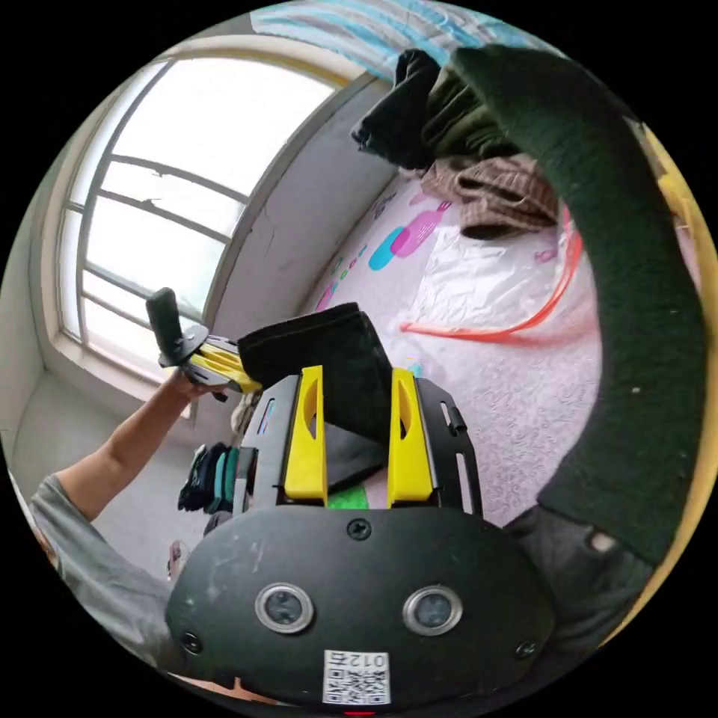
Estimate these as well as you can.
Operator: Quick one: the point at 474,277 or the point at 279,302, which is farther out from the camera?
Robot: The point at 279,302.
Operator: From the viewpoint of this shot, is the point at 514,207 under 8 cm away? Reply YES or NO.
Robot: NO.
Operator: More than 100 cm between the camera and the point at 232,443? Reply YES or NO.
Robot: YES.
Operator: What depth does the camera see the point at 387,216 at?
Robot: 72.2 cm.
